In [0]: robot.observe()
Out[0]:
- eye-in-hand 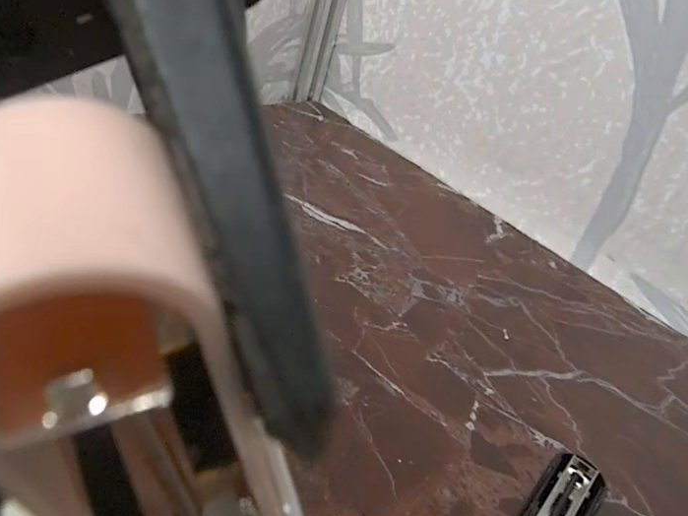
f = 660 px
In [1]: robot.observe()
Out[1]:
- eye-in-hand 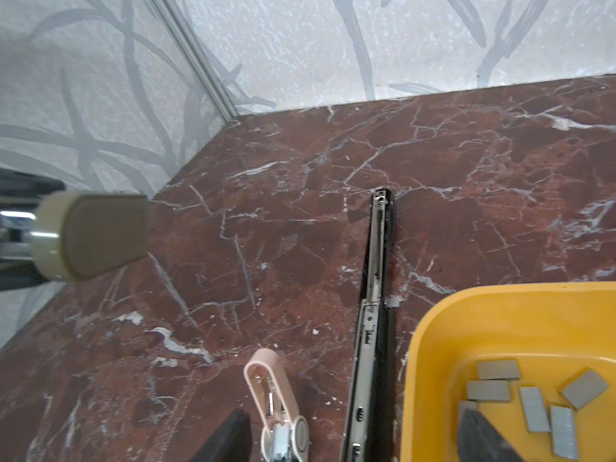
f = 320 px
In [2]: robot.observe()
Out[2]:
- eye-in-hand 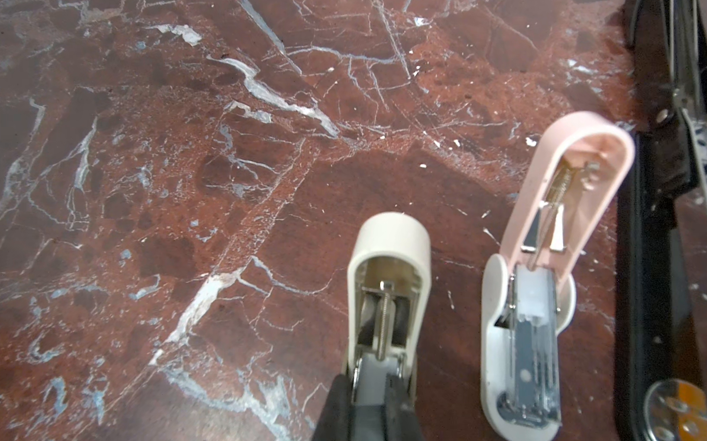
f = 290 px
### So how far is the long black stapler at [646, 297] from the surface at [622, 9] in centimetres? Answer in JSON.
{"value_cm": 20.9}

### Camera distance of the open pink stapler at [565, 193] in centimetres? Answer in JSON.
{"value_cm": 9.9}

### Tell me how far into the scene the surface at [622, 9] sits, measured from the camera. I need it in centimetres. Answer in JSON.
{"value_cm": 20.7}

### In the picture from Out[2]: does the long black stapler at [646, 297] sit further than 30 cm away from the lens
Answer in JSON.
{"value": false}

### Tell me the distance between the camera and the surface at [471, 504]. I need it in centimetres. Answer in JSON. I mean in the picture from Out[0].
{"value_cm": 38.4}

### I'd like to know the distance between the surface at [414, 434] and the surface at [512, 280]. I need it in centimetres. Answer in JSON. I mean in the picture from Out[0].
{"value_cm": 22.6}

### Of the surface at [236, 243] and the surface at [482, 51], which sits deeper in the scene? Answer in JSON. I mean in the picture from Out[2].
{"value": "surface at [482, 51]"}

